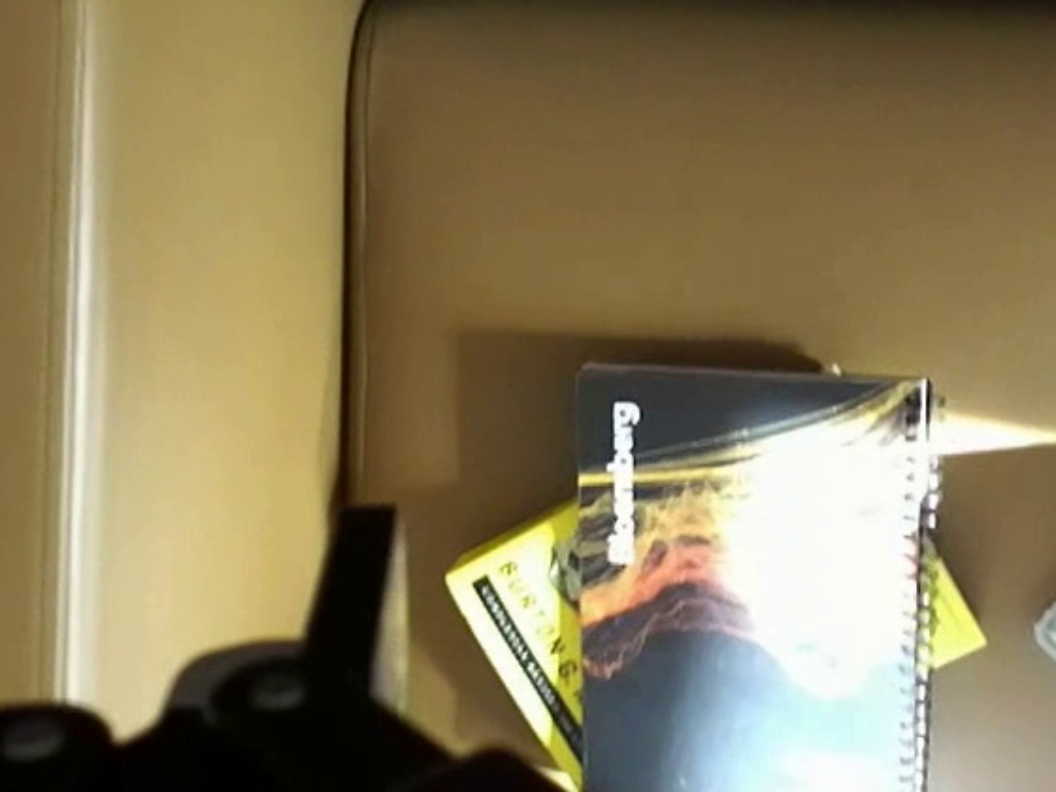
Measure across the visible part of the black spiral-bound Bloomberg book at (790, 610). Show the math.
True size ≈ 15.4 cm
Edges: (580, 607), (929, 612)
Size in pixels = √((929 − 580)² + (612 − 607)²) = 349 px
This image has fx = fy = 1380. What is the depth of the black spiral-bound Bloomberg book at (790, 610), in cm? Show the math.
Depth = focal length × true size ÷ size in pixels = 1380 × 15.4 ÷ 349 = 60.9 cm
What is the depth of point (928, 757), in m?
0.656
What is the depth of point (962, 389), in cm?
63.3
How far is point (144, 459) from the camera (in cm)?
52.6
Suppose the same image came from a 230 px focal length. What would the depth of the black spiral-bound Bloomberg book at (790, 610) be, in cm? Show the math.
Depth = focal length × true size ÷ size in pixels = 230 × 15.4 ÷ 349 = 10.1 cm
